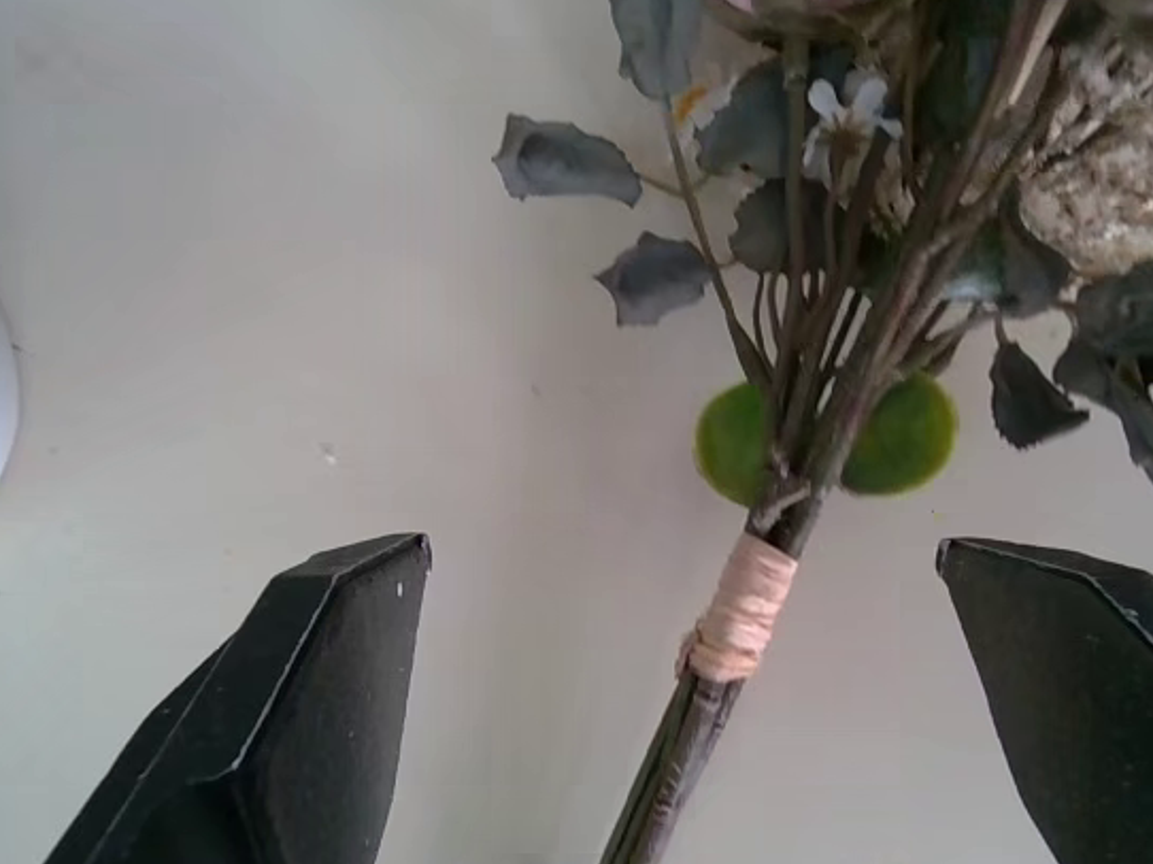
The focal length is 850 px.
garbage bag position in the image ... not in view
